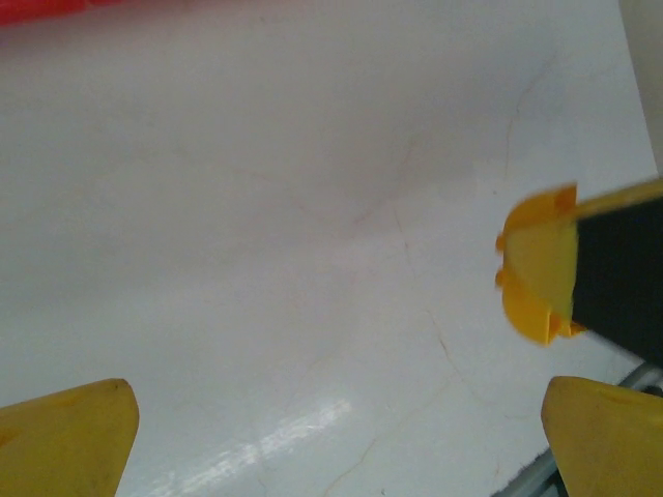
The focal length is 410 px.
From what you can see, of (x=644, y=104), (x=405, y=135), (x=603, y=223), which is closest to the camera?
(x=603, y=223)

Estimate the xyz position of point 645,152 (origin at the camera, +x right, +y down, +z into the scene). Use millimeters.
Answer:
(391, -119, 502)

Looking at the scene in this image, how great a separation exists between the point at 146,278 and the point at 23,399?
6.6 centimetres

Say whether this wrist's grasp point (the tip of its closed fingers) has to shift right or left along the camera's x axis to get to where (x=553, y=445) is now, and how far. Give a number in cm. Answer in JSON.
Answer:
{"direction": "right", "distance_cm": 4.8}

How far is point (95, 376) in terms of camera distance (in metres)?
0.174

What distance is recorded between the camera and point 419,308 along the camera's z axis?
0.903 feet

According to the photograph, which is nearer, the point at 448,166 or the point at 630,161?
the point at 448,166

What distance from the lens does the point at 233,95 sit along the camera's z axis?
0.223 meters

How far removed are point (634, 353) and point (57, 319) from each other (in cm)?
21.4

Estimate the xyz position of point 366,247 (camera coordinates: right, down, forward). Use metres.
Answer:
(0.022, 0.000, 0.258)

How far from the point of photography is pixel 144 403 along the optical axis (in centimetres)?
18.3

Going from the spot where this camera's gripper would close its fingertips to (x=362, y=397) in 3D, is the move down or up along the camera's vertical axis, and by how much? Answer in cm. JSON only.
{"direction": "down", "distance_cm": 5.5}

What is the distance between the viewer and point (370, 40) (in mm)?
280

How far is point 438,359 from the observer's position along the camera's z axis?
0.280m

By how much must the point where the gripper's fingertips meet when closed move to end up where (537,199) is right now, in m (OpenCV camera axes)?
(0.084, -0.055, 0.075)

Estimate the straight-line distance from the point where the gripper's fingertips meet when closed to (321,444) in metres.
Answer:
0.153

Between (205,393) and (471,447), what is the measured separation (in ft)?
0.647

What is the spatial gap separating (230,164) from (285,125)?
0.141 feet

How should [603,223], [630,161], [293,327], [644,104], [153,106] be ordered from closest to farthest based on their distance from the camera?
[603,223]
[153,106]
[293,327]
[630,161]
[644,104]

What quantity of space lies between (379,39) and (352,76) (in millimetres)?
42

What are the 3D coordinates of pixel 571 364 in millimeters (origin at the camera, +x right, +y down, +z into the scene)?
(215, 105, 363)

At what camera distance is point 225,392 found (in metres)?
0.202

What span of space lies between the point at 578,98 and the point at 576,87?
0.012 m

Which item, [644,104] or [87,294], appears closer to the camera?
[87,294]

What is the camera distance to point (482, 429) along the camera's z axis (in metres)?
0.294

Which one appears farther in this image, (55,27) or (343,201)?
(343,201)

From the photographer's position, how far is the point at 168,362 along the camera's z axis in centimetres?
19.0
